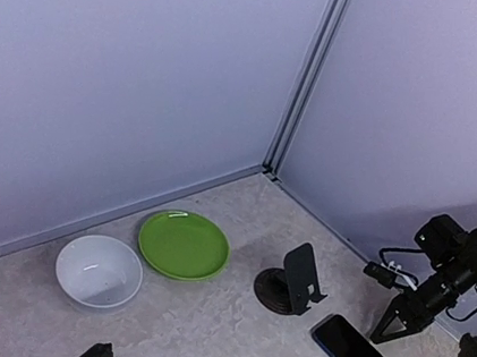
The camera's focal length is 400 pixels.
To get the white bowl at [96, 272] over to the phone, would it have to go right or left in the image?
Right.
Which is it in the photo: is the white bowl at [96, 272] to the left or to the right of the stand at [296, 283]?
Left.
What is the camera-frame offset (left/right, up/down, forward/back) of the green plate at [182, 245] relative to the stand at [296, 283]? Report lengths in cm.
Left by 18.5 cm, up by 4.7 cm, forward by 5.2 cm.
With an aperture of 7.3 cm, is the gripper wide enough for the green plate at [182, 245]? Yes or no?
No.
